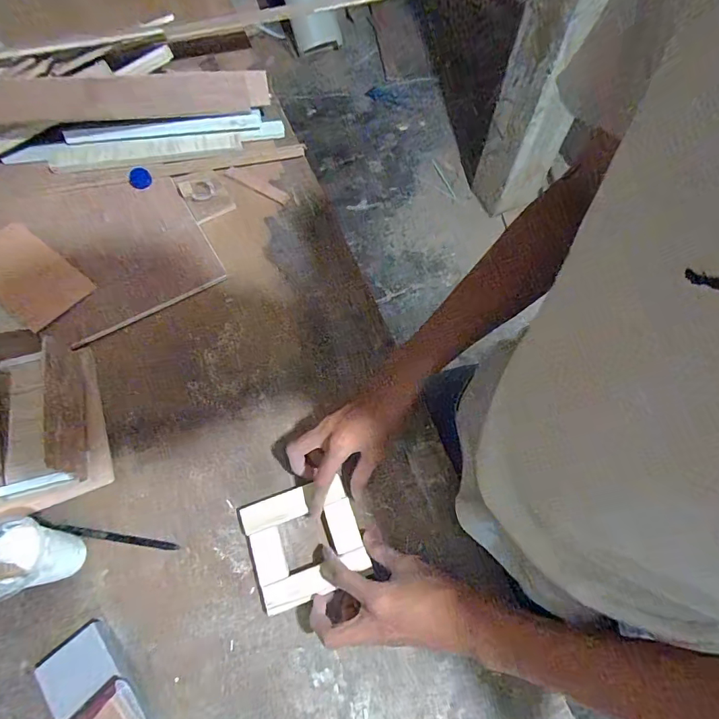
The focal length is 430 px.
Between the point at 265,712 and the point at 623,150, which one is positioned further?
the point at 265,712

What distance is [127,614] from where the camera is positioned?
1.482 ft

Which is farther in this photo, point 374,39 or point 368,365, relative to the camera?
point 374,39

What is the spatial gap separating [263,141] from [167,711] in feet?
2.573

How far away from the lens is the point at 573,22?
109.7 centimetres

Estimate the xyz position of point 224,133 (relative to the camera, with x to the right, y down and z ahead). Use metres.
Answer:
(-0.226, -0.378, 0.721)

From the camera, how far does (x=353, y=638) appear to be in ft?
1.269

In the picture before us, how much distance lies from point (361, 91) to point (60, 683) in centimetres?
238.9

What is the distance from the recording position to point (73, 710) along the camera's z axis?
0.402 metres

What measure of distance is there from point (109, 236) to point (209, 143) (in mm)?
230

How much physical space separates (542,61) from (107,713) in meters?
1.583

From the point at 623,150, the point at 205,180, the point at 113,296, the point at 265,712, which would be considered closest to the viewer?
the point at 623,150

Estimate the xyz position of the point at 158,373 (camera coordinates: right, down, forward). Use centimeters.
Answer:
(-26.2, 1.9, 56.1)

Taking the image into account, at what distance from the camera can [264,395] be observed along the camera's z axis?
1.826 feet

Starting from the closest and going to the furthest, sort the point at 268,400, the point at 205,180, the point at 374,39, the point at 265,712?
the point at 265,712
the point at 268,400
the point at 205,180
the point at 374,39

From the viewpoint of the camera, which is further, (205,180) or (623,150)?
(205,180)

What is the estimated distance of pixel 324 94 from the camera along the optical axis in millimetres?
2088

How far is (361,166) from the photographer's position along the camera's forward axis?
1.916 metres

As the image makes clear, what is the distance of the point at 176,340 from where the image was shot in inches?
22.67

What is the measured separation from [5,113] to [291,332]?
52.1 cm

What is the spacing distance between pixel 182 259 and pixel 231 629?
0.485 m

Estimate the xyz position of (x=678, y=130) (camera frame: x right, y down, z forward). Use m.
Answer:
(0.156, -0.113, 0.211)

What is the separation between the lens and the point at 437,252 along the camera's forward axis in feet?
5.632
